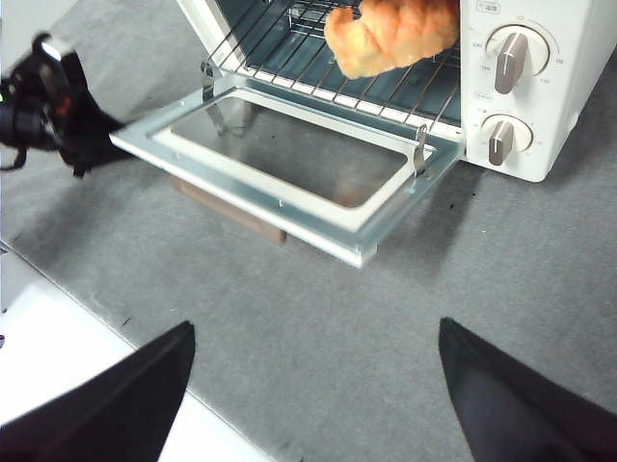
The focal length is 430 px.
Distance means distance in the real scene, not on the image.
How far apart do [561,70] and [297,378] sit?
28.7 centimetres

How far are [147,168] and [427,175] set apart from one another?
1.127 ft

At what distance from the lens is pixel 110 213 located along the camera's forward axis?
50.7 centimetres

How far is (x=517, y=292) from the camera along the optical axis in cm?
34.2

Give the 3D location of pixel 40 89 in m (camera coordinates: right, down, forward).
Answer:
(-0.261, -0.132, 0.411)

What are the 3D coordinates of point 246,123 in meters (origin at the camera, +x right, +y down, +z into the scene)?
(-0.083, -0.126, 0.514)

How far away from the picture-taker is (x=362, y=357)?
35.1 cm

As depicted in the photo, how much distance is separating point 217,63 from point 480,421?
0.476 m

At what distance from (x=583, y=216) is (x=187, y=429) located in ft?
1.213

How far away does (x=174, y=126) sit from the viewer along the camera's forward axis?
1.420 ft

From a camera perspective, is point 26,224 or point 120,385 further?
point 26,224

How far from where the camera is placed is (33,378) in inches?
16.82

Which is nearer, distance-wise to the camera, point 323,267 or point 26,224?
point 323,267

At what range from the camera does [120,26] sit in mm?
699

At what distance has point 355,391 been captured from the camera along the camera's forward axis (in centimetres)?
34.0

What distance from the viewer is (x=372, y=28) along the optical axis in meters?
0.314

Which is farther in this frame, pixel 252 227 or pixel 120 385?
pixel 252 227
